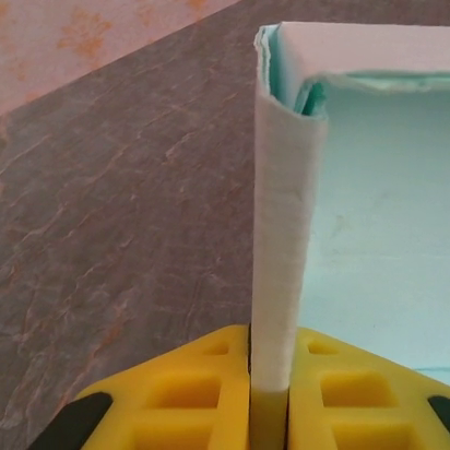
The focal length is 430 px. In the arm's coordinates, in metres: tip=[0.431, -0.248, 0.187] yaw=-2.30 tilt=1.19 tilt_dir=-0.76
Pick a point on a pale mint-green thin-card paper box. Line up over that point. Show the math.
Pale mint-green thin-card paper box: pixel (437, 188)
Going straight down, the gripper lands at: (268, 347)
Gap right in the picture: about 0.047 m
Gap up in the picture: about 0.045 m
Picture right, in the arm's axes = (cos(yaw), sin(yaw)) = (cos(-2.30), sin(-2.30)) = (-0.666, -0.746)
Picture up, in the arm's axes = (-sin(yaw), cos(yaw)) = (0.746, -0.666)
Move = gap right * picture right + gap up * picture up = 0.047 * (-0.666, -0.746) + 0.045 * (0.746, -0.666) = (0.002, -0.065) m
Target = tip + move = (0.431, -0.248) + (0.002, -0.065) = (0.433, -0.313) m
Length of the move = sqrt(0.002^2 + (-0.065)^2) = 0.065 m
Lined up before the move (within 0.02 m)? 0.065 >= 0.02, so no
